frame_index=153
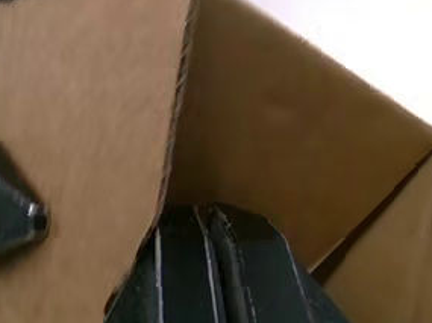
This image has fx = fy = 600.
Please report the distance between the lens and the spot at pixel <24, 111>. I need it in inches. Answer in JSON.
{"answer_in": 4.6}
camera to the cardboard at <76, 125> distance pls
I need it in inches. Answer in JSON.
{"answer_in": 3.9}
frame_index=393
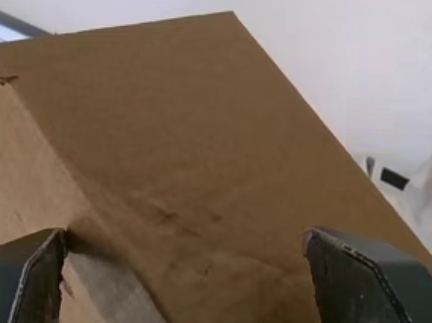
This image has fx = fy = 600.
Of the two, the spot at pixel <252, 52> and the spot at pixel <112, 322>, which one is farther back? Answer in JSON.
{"answer": "spot at pixel <252, 52>"}
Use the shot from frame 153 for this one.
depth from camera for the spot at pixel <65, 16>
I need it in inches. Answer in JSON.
{"answer_in": 4.2}
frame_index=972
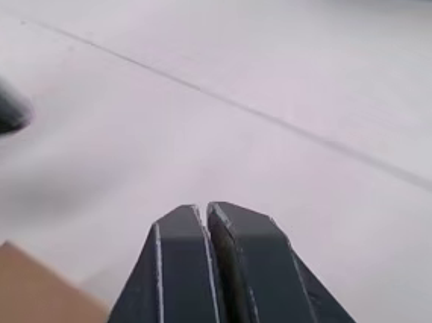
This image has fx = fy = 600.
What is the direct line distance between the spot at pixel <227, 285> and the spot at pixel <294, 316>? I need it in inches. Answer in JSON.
{"answer_in": 0.4}
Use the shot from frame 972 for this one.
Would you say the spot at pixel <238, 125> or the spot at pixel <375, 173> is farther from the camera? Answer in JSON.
{"answer": "spot at pixel <238, 125>"}
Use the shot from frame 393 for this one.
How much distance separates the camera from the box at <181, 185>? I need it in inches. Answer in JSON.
{"answer_in": 4.3}
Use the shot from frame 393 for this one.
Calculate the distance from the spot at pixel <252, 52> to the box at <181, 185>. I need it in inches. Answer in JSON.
{"answer_in": 2.0}
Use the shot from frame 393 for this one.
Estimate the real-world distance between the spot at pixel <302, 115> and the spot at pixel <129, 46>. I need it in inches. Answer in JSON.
{"answer_in": 1.7}
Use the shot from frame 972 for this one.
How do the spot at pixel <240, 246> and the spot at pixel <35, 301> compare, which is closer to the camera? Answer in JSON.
{"answer": "spot at pixel <240, 246>"}
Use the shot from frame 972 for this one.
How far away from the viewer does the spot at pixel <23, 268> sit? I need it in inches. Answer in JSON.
{"answer_in": 7.2}
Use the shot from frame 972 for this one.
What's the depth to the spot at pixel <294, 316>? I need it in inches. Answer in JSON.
{"answer_in": 2.6}
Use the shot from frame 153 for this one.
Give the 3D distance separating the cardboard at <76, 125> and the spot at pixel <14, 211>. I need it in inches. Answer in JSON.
{"answer_in": 0.8}
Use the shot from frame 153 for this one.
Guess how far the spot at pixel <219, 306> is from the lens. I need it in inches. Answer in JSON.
{"answer_in": 2.6}
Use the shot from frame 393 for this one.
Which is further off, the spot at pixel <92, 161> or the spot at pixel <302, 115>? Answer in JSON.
{"answer": "spot at pixel <302, 115>"}
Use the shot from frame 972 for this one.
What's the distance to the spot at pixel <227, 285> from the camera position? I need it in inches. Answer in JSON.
{"answer_in": 2.9}
